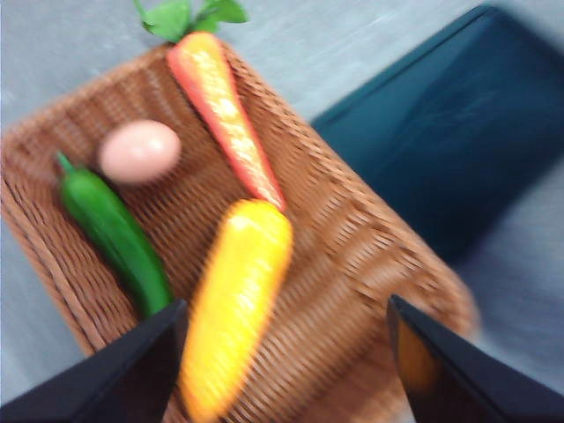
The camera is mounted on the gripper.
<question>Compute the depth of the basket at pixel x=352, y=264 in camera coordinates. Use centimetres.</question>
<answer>Close to 29.3 centimetres.</answer>
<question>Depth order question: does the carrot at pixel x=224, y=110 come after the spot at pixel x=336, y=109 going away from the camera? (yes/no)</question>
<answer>No.</answer>
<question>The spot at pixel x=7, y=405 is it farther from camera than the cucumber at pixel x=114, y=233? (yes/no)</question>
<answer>No.</answer>
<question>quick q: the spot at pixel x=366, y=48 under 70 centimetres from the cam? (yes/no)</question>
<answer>Yes.</answer>
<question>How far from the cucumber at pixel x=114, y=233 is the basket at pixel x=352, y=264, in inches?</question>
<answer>Roughly 6.7 inches.</answer>
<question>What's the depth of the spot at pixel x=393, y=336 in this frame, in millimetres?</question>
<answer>114 millimetres.</answer>
